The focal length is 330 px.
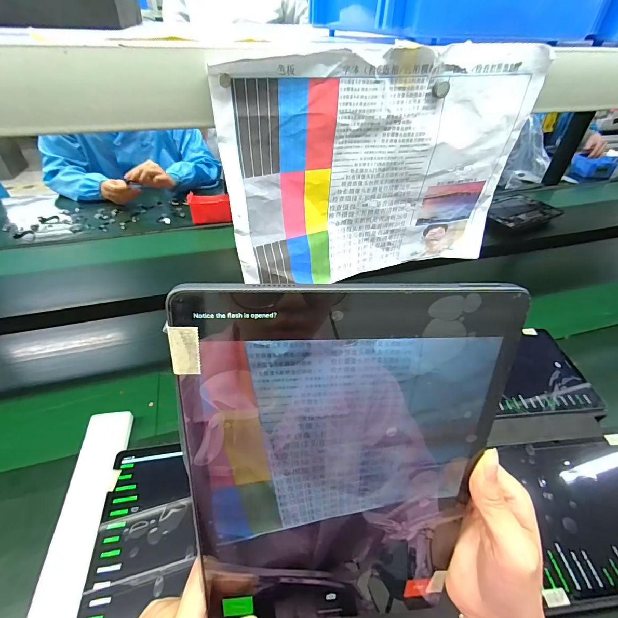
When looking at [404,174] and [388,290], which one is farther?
[404,174]

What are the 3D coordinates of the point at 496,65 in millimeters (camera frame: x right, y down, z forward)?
(158, -205, 281)

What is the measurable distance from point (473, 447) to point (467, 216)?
0.291m

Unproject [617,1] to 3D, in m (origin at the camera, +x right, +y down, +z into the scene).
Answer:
(0.274, -0.273, 0.296)

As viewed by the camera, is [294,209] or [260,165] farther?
[294,209]

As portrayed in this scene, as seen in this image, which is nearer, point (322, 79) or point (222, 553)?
point (322, 79)

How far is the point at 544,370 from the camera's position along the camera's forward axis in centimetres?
58.4

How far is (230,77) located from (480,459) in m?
0.298

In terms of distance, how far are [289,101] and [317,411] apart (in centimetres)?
22.9

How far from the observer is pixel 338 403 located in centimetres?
17.0

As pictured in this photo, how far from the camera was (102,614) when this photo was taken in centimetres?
31.7

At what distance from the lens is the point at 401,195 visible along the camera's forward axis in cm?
34.4

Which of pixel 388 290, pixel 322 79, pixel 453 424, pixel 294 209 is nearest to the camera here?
pixel 388 290

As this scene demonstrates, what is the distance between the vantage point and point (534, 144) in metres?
1.358

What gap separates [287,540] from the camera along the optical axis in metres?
0.411

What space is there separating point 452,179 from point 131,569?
1.727 ft

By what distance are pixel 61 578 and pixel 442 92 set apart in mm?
586

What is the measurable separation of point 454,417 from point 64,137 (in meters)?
1.374

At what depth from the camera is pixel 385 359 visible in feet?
0.533

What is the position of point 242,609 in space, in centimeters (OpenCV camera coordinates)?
(-6.5, 29.5, 32.5)

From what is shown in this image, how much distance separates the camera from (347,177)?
1.029 ft

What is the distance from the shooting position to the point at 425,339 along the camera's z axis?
0.160 meters

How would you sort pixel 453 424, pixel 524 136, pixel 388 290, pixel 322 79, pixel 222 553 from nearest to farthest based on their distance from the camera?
pixel 388 290, pixel 453 424, pixel 322 79, pixel 222 553, pixel 524 136
